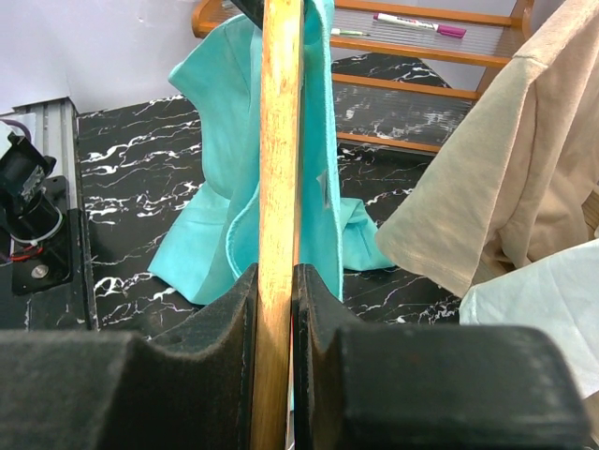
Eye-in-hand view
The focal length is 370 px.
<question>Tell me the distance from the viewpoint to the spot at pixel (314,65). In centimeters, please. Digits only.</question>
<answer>13.5</answer>
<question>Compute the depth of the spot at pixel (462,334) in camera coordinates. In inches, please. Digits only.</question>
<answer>1.4</answer>
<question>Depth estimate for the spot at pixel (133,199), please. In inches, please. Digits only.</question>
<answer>21.8</answer>
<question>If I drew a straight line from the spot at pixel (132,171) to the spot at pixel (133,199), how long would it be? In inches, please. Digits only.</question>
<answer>2.4</answer>
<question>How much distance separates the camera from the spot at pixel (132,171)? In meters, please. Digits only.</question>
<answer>0.589</answer>
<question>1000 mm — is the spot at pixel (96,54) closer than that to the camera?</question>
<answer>Yes.</answer>
